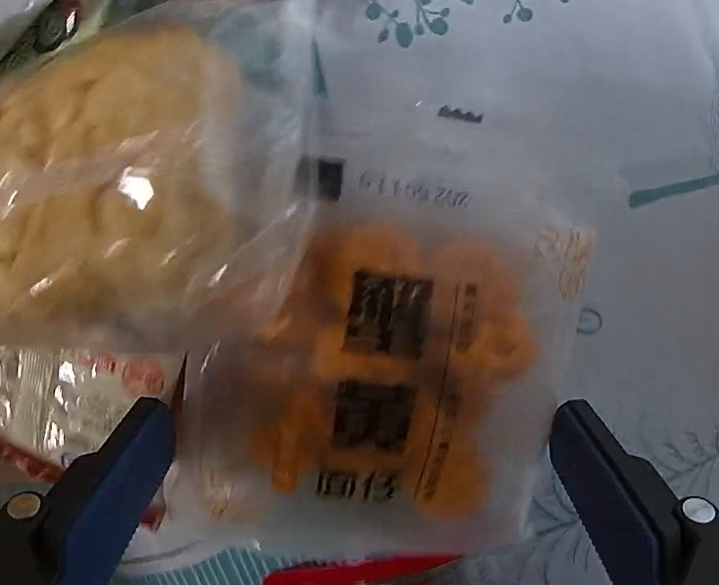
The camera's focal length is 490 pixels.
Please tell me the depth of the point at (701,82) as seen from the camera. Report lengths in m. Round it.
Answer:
The camera is 0.13 m from the point at (701,82).
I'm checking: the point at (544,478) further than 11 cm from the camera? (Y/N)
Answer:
Y.
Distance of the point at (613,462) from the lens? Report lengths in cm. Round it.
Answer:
It's about 8 cm away.
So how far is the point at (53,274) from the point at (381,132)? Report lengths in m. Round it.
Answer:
That's roughly 0.07 m.
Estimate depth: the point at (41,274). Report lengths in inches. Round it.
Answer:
3 in or so.
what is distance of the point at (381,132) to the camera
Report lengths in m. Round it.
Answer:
It's 0.10 m away.
